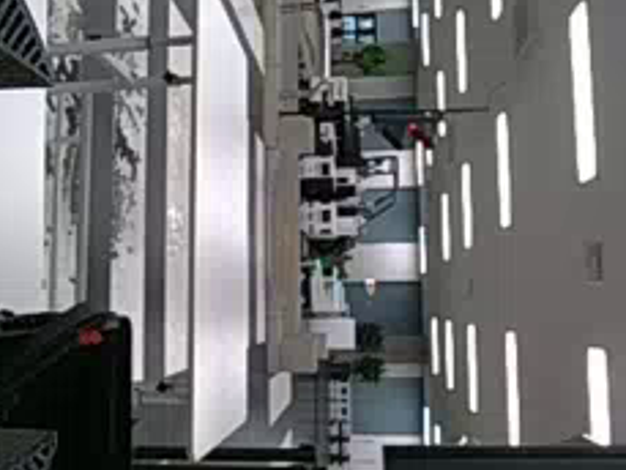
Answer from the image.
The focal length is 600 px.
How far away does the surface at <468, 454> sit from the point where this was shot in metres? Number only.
1.65

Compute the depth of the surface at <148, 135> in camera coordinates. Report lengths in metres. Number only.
3.11

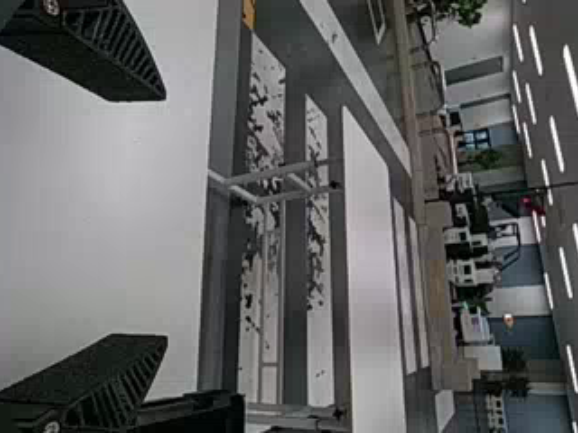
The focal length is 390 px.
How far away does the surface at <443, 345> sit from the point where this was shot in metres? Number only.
6.07

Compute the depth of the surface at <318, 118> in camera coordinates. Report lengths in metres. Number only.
3.19

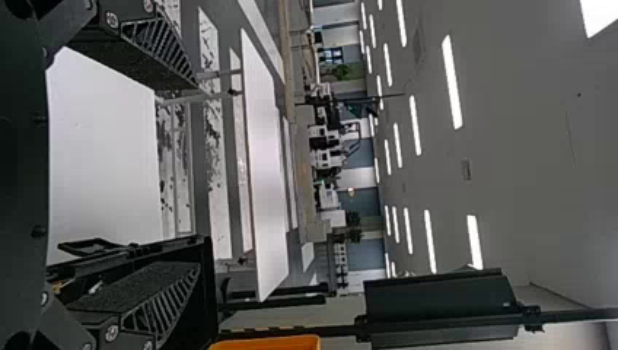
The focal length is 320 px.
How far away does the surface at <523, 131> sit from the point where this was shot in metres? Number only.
2.76

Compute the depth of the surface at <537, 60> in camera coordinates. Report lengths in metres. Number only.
2.49

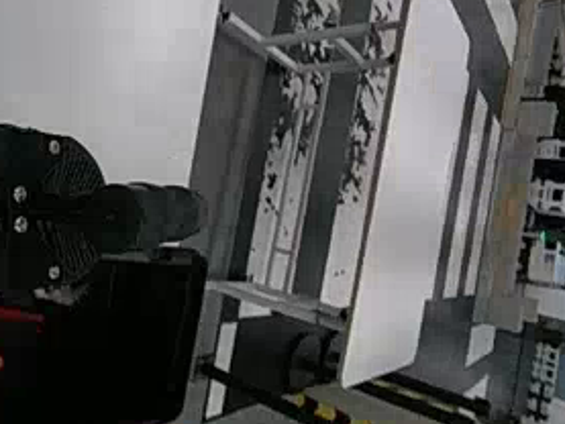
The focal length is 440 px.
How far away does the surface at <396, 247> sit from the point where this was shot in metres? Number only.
1.33

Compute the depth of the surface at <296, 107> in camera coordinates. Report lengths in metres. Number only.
2.12

